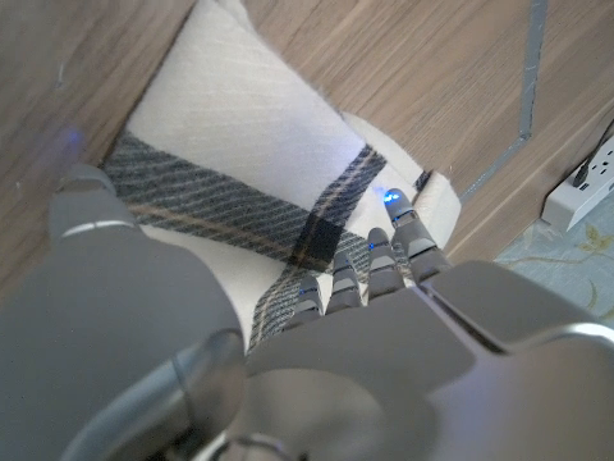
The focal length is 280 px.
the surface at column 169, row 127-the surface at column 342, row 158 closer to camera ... the surface at column 169, row 127
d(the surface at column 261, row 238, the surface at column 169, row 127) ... 8.7 cm
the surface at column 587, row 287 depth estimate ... 45.2 cm
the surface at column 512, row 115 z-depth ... 28.8 cm
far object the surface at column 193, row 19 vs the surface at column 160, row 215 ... the surface at column 160, row 215
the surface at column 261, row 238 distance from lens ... 20.0 cm
